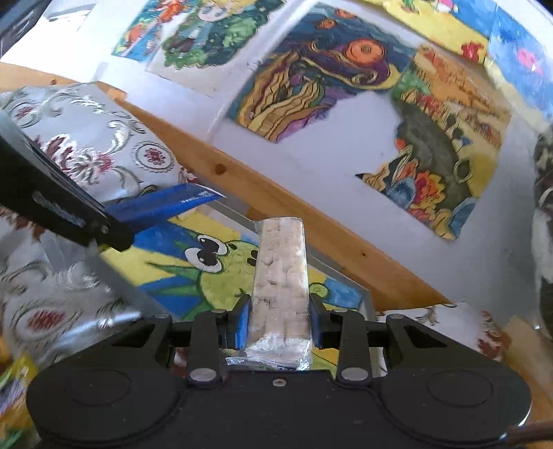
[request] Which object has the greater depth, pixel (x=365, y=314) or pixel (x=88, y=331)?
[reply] Pixel (x=365, y=314).
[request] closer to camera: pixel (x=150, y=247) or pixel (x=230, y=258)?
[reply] Pixel (x=150, y=247).
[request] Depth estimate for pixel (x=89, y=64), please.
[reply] ~0.569 m.
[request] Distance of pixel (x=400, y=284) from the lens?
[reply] ~0.395 m.
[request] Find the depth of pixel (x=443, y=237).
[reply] ~0.434 m.
